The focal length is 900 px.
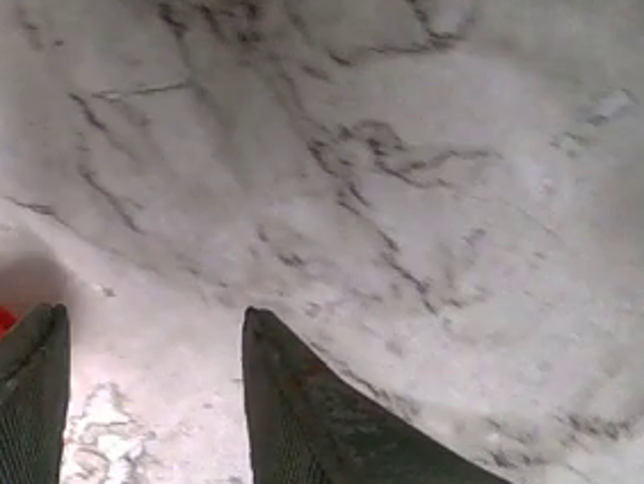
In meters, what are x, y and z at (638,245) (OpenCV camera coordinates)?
(0.064, 0.001, 0.199)

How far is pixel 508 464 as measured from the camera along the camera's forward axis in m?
0.21

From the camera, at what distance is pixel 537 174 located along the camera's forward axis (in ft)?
0.61

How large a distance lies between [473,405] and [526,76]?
0.07 m

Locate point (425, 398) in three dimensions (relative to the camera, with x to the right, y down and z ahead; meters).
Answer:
(0.021, 0.034, 0.200)

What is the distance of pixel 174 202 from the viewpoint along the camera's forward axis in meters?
0.17

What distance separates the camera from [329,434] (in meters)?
0.09

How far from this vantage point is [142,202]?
166 mm

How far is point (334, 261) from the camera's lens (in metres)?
0.18

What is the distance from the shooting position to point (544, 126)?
182mm

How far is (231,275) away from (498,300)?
0.06 metres

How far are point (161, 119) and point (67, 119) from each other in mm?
17

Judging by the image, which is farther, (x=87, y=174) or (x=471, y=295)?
(x=471, y=295)

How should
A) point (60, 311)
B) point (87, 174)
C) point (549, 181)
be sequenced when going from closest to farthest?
point (60, 311) < point (87, 174) < point (549, 181)

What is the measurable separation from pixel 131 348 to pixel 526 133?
0.289ft

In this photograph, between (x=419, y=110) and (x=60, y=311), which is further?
(x=419, y=110)

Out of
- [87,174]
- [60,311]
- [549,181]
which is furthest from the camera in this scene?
[549,181]

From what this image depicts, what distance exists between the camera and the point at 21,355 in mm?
112

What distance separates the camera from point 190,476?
19.2cm

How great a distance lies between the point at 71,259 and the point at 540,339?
0.332 ft

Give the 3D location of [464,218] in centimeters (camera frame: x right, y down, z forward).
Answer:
(2.8, -0.5, 18.6)

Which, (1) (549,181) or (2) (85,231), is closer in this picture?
(2) (85,231)

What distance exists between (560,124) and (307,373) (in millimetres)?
93
